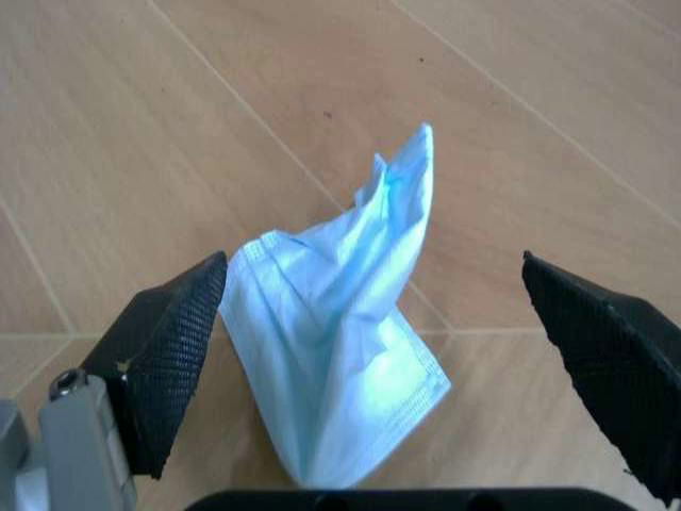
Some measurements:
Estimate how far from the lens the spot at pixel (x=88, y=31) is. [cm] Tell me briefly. From the lens, the spot at pixel (x=88, y=31) is about 29 cm away.
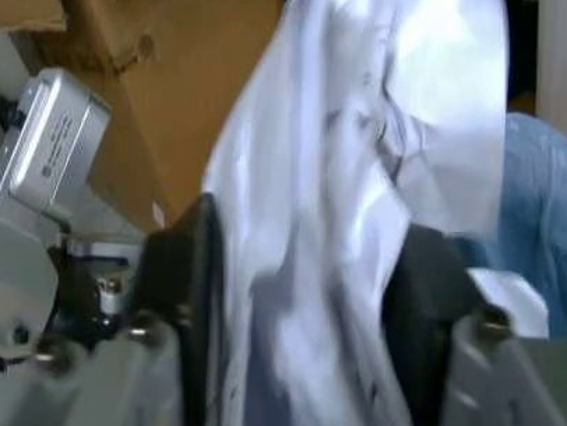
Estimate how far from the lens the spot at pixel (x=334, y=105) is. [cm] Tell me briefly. From the lens, the spot at pixel (x=334, y=105) is about 12 cm away.
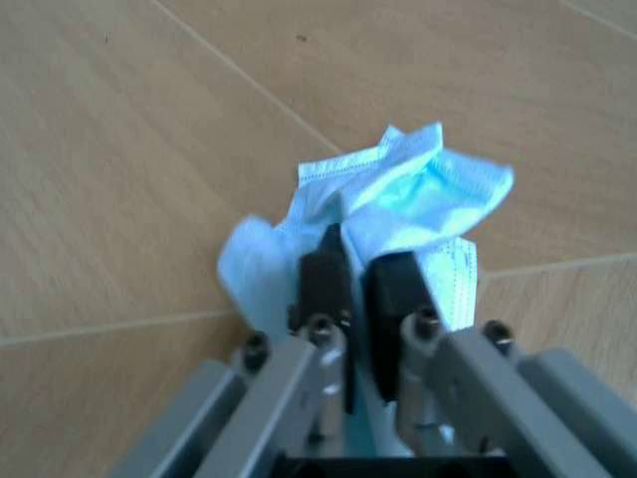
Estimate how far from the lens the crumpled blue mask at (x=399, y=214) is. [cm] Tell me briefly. From the lens, the crumpled blue mask at (x=399, y=214) is about 13 cm away.
